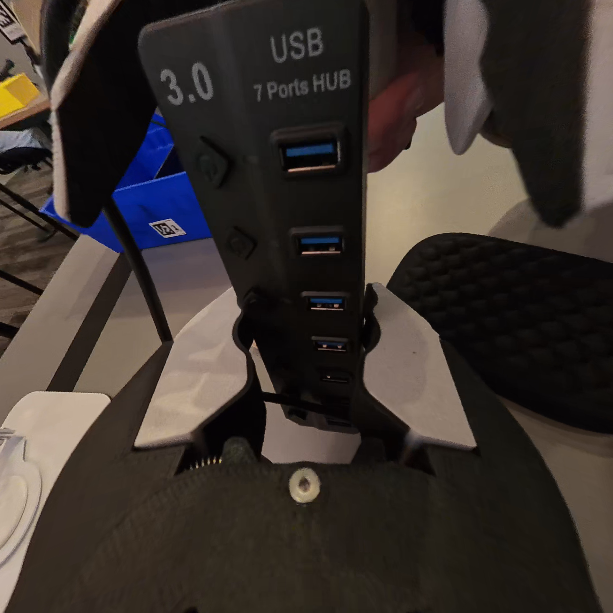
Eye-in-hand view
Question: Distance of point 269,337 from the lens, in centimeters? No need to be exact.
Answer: around 11 centimeters

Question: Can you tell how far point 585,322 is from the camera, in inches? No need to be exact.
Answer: around 7 inches

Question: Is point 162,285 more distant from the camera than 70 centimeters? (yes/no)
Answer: no

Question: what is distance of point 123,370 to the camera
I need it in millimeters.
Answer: around 300 millimeters

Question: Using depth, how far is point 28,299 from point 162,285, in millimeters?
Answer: around 2369 millimeters

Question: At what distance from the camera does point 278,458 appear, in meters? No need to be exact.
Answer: around 0.21 meters

